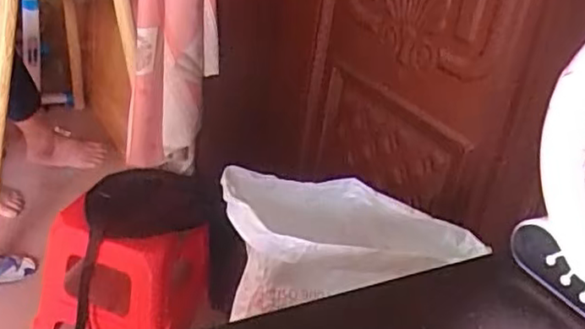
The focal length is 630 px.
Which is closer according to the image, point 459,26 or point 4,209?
point 459,26

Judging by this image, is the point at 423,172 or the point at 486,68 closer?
the point at 486,68

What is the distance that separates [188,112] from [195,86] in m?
0.060

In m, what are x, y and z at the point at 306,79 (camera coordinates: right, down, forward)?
(0.032, -0.200, 1.479)

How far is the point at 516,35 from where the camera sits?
91.2 centimetres

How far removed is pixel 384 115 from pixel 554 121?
68.2 cm

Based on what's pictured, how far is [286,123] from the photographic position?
156.6cm

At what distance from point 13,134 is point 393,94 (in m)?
1.180

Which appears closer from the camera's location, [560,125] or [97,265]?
[560,125]

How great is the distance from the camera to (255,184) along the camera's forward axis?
0.840 m

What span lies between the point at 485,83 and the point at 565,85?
1.587 feet

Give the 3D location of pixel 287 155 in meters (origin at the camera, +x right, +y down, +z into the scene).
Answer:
(-0.015, -0.026, 1.594)

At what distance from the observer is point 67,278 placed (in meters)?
1.321

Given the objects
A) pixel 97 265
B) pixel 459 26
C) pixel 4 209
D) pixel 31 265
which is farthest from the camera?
pixel 4 209

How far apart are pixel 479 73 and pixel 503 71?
0.033 metres

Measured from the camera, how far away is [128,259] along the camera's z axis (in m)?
1.229

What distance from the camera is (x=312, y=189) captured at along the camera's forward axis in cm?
89.8

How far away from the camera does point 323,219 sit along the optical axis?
0.886 m

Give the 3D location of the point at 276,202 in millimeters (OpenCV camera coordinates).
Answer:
(-22, 50, 863)

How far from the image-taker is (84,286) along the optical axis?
4.248ft

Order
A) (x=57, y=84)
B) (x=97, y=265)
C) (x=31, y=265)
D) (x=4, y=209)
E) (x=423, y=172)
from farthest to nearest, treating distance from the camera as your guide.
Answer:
1. (x=57, y=84)
2. (x=4, y=209)
3. (x=31, y=265)
4. (x=97, y=265)
5. (x=423, y=172)

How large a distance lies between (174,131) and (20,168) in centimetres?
70.6

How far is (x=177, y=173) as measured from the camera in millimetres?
1489
